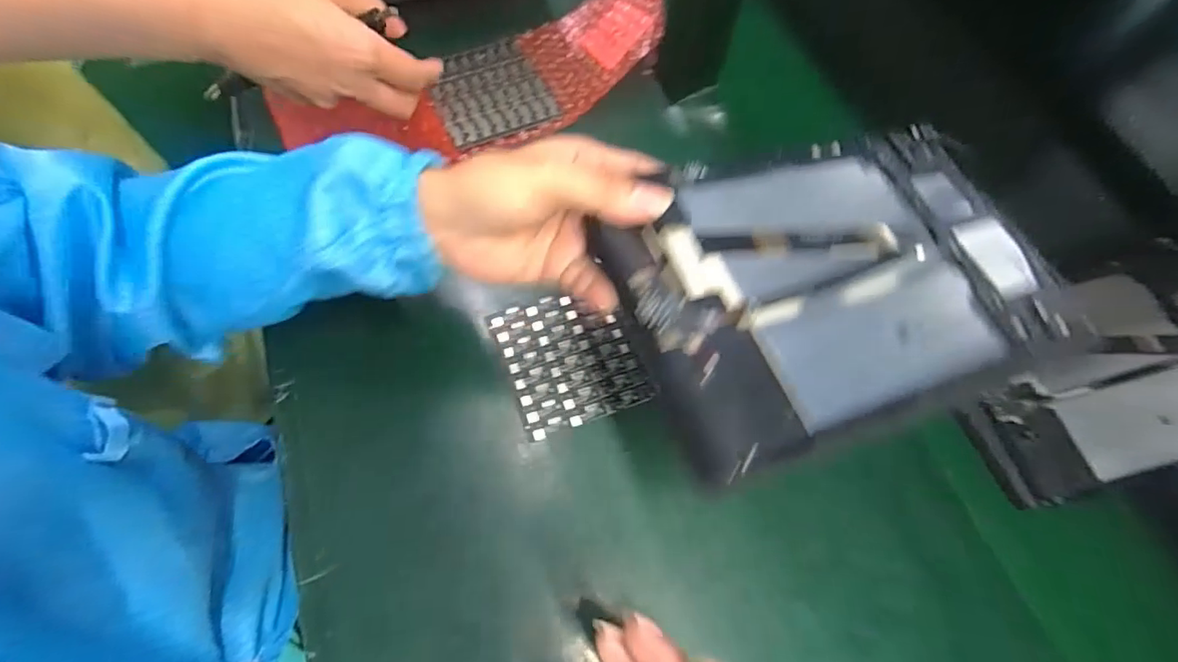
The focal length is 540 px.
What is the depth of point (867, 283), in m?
0.266
